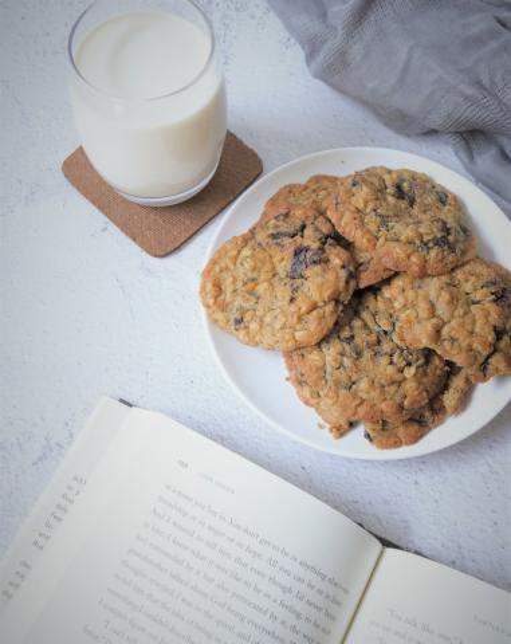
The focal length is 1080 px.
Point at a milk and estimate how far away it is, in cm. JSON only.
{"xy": [149, 103], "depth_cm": 57.8}
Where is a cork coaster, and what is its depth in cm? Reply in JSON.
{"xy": [166, 218], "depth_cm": 68.5}
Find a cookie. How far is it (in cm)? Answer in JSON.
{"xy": [364, 369], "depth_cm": 60.7}
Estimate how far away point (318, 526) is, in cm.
60.3
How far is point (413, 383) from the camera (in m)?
0.603
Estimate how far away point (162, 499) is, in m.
0.622
